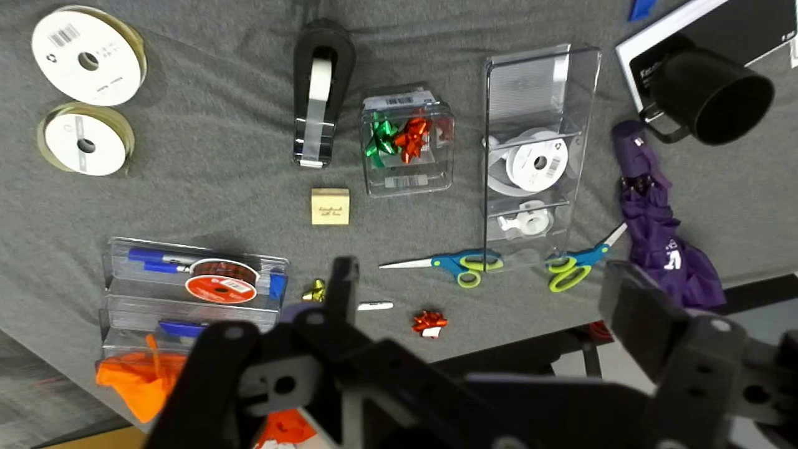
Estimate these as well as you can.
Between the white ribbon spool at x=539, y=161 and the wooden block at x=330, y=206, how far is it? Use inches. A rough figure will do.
About 12in.
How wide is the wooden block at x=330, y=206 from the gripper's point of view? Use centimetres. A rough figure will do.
My estimate is 5cm.
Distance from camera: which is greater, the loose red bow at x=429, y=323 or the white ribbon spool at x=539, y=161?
The loose red bow sits farther back.
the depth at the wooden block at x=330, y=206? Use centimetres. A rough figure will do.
Looks like 64cm.
